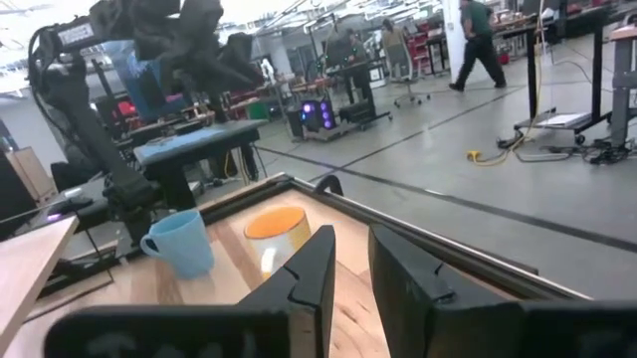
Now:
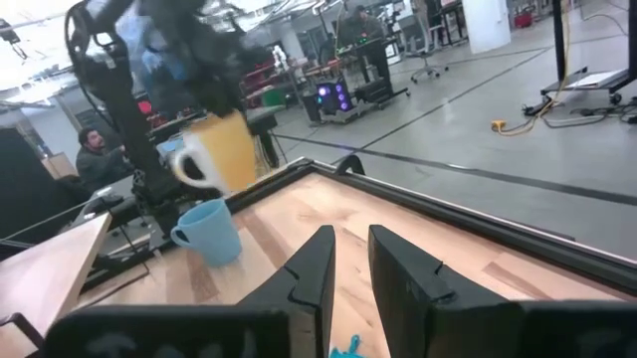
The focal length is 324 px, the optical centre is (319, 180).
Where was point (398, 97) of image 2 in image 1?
[380, 120]
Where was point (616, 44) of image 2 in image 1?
[582, 89]
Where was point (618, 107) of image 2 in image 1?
[582, 148]
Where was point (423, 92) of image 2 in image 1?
[405, 118]
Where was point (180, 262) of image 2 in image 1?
[148, 271]
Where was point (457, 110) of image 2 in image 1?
[436, 138]
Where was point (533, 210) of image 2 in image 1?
[502, 239]
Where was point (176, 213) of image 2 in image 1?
[148, 221]
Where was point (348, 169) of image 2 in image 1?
[327, 189]
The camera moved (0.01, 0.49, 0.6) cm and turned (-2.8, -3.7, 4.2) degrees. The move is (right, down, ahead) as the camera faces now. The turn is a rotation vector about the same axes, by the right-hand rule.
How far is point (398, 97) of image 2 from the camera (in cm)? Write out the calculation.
In image 1: (380, 120)
Lens distortion: small
With the camera's turn undone = (380, 120) rotated by (2.8, 3.7, -4.2) degrees = (397, 97)
Parallax in x = 397 - 398 = -1 px, too small to triangulate
Depth by eye ≈ 494.7 cm
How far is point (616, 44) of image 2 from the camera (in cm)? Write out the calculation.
In image 1: (582, 89)
Lens distortion: small
With the camera's turn undone = (582, 89) rotated by (2.8, 3.7, -4.2) degrees = (615, 44)
Parallax in x = 615 - 616 = -1 px, too small to triangulate
Depth by eye ≈ 320.3 cm
